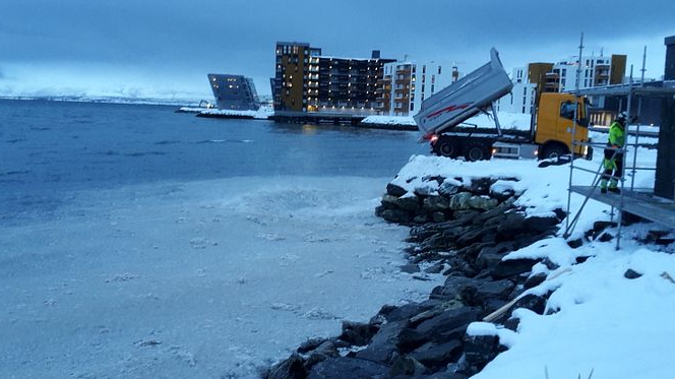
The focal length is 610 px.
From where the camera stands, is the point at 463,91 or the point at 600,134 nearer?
the point at 463,91

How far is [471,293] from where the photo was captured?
29.1 feet

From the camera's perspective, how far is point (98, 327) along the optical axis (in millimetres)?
9619

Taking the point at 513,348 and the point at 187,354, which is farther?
the point at 187,354

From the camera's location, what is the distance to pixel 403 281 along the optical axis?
12162 mm

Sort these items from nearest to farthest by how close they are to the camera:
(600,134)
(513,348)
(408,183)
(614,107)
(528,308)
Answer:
(513,348) → (528,308) → (614,107) → (408,183) → (600,134)

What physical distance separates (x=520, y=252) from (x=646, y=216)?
89.8 inches

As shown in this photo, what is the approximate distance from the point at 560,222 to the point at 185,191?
58.8ft

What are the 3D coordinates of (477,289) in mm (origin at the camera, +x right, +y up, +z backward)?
(2047, -1459, -9072)

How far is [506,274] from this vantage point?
9882mm

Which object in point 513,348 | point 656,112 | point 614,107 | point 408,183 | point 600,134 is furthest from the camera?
point 600,134

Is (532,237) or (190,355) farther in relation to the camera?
(532,237)

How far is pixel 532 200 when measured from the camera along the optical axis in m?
14.3

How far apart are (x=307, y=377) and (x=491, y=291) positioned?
3.17 metres

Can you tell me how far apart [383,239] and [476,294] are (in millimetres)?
7725

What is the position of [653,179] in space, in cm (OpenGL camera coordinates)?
(611, 20, -1205)

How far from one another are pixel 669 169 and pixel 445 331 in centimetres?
476

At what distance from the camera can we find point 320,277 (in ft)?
40.7

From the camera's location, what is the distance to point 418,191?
19609mm

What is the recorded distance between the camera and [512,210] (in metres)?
14.7

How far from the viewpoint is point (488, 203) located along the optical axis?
17697 mm

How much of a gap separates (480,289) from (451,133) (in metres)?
16.0

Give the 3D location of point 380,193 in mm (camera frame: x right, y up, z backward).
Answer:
(1768, -165, -25235)
